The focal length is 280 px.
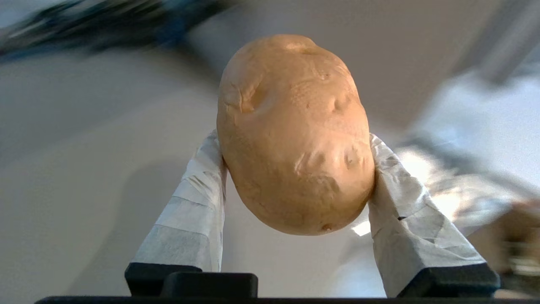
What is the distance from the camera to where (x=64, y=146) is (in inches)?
8.46

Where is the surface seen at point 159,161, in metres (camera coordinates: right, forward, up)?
(-0.089, 0.228, -0.005)

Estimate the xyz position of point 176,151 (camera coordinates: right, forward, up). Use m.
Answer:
(-0.077, 0.237, 0.003)

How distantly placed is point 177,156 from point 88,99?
10.5cm

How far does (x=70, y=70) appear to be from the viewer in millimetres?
273

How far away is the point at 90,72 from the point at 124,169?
129 mm

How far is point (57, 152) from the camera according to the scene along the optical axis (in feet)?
0.690

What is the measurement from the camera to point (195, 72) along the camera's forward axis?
0.308 m

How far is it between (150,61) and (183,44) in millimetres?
48

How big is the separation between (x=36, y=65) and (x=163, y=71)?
0.115 metres

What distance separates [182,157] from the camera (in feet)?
0.772

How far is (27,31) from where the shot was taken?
0.918ft

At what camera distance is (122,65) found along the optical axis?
0.962 feet

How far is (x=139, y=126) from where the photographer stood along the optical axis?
24.5 cm

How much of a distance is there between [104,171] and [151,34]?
18.6 centimetres

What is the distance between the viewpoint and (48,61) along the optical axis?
274 millimetres

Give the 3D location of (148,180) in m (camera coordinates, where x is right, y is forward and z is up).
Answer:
(-0.094, 0.220, -0.021)
